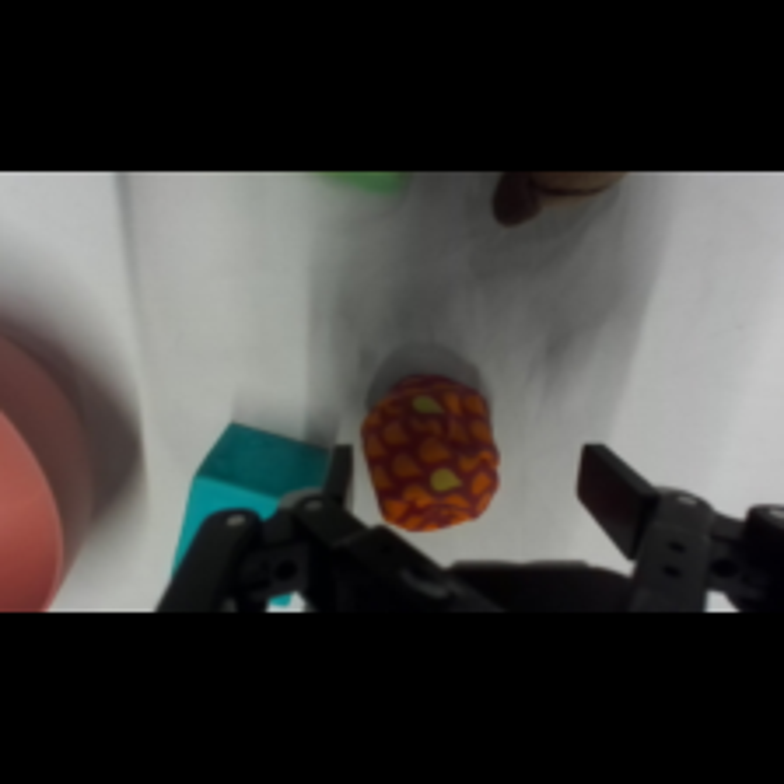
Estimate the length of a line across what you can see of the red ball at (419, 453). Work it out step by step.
Actual span ≈ 5.2 cm
Edge pixels: (370, 464), (490, 438)
Apparent span = √((490 - 370)² + (464 - 438)²) = 123 px
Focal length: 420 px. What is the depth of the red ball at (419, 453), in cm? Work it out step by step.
Depth = focal length × actual span / apparent span = 420 × 5.2 / 123 = 17.8 cm
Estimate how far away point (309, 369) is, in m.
0.21
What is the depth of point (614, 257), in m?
0.19
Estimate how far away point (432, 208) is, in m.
0.18
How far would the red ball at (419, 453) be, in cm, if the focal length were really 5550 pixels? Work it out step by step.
Depth = focal length × actual span / apparent span = 5550 × 5.2 / 123 = 234.6 cm
